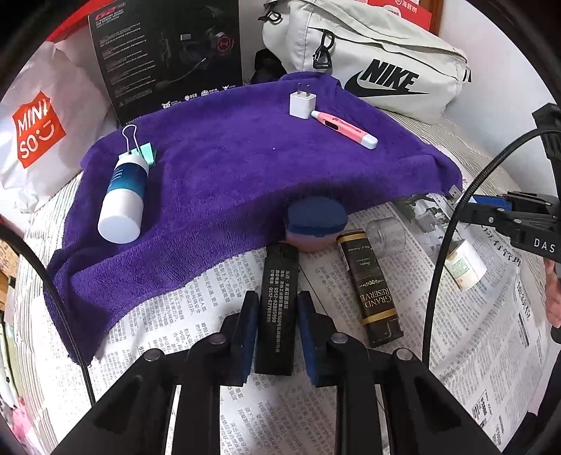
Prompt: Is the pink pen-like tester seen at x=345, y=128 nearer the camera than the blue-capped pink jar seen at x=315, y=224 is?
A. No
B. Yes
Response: A.

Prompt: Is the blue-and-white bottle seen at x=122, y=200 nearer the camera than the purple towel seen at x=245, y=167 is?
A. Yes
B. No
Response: A.

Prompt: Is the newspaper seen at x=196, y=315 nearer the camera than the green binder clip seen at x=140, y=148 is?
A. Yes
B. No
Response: A.

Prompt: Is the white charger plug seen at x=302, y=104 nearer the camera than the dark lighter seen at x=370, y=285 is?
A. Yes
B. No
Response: B.

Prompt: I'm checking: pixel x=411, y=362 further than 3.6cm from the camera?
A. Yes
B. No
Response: A.

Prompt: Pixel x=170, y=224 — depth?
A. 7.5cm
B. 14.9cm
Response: B.

